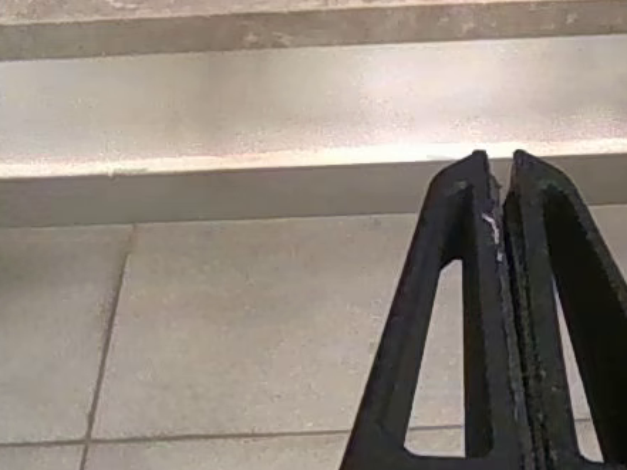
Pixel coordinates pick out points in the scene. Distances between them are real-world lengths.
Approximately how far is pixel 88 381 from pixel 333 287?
23.5cm

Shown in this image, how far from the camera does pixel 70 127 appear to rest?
879mm

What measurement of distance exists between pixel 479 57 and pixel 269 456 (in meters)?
0.39

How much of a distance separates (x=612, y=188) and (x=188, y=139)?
0.41 m

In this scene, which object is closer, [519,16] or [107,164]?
[519,16]

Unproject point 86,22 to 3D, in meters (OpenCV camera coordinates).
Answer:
(-0.176, -0.169, 0.750)

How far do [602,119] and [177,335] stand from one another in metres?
0.44

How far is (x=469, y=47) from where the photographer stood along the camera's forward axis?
31.06 inches

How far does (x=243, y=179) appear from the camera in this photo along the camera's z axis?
90.5cm

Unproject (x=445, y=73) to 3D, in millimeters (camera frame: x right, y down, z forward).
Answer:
(117, -144, 811)

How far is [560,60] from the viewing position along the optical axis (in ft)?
2.60

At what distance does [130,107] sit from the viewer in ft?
2.81

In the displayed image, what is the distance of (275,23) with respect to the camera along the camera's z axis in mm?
741

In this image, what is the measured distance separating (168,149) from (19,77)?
5.64 inches

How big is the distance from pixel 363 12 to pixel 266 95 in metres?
0.15

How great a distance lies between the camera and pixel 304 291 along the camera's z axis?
89.1 centimetres

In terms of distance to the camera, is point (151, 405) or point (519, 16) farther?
point (151, 405)

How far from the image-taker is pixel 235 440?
0.81 meters

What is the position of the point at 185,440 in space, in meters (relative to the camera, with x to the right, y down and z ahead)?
(-0.107, 0.174, 0.813)

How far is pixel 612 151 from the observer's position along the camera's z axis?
2.805 ft
